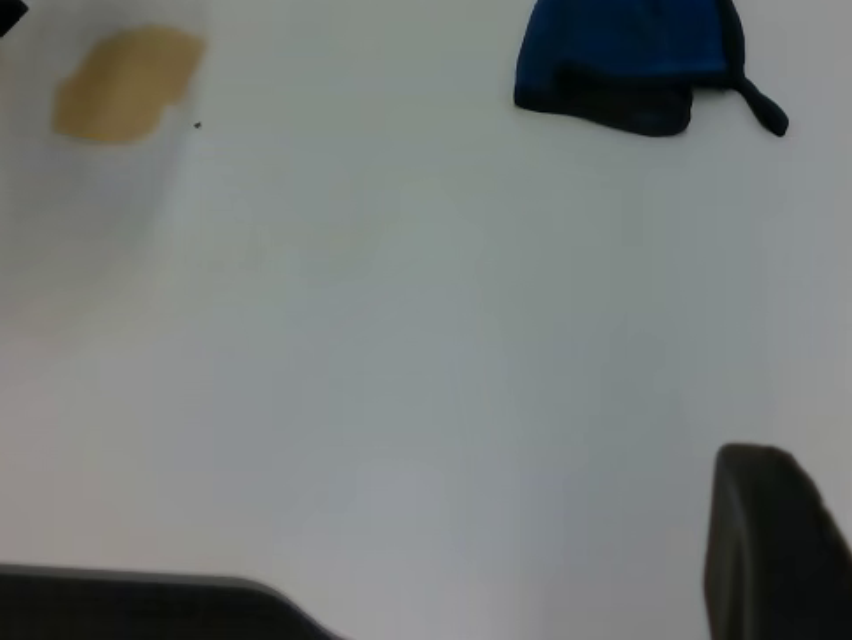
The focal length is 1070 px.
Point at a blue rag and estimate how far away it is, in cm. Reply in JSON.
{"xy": [635, 29], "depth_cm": 61.2}
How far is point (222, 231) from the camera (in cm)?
56.7
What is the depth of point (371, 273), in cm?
55.1
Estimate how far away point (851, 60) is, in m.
0.614
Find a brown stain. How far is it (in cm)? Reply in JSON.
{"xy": [137, 72], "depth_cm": 62.8}
